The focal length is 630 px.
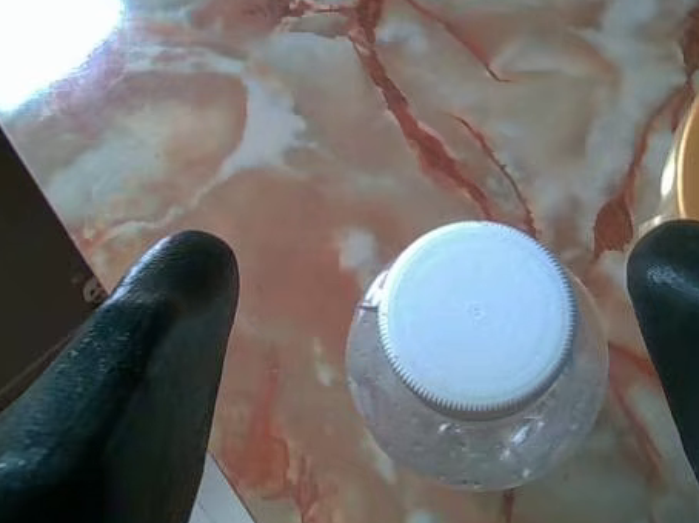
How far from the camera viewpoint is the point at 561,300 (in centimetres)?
8.9

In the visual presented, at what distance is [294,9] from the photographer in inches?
11.22

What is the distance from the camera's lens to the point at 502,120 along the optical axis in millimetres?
250

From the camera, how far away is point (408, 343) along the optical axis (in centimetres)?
9.1

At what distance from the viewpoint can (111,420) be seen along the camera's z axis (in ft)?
0.206

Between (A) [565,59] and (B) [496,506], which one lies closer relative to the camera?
(B) [496,506]

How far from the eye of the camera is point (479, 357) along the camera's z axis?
3.52 inches

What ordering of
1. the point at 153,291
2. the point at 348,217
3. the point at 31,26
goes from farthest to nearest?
the point at 31,26, the point at 348,217, the point at 153,291

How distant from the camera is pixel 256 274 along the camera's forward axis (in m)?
0.251

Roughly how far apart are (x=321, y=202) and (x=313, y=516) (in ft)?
0.386

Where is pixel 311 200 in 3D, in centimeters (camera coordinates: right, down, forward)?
(-1.5, -2.5, 25.5)

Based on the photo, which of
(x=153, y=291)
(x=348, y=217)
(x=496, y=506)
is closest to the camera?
(x=153, y=291)

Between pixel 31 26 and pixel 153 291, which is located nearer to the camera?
pixel 153 291

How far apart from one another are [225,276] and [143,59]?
22.8 centimetres

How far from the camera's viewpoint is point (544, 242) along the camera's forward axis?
0.233m

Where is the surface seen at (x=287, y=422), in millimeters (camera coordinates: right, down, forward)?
(-23, 58, 231)

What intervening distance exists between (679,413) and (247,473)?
0.573ft

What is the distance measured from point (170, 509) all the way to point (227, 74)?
237 mm

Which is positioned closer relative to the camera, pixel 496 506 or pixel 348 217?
pixel 496 506

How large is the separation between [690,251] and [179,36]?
0.263m

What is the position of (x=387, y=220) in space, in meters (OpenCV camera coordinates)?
(0.015, -0.016, 0.247)

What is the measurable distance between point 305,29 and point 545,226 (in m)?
0.140

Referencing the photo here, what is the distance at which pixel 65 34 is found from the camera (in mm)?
305
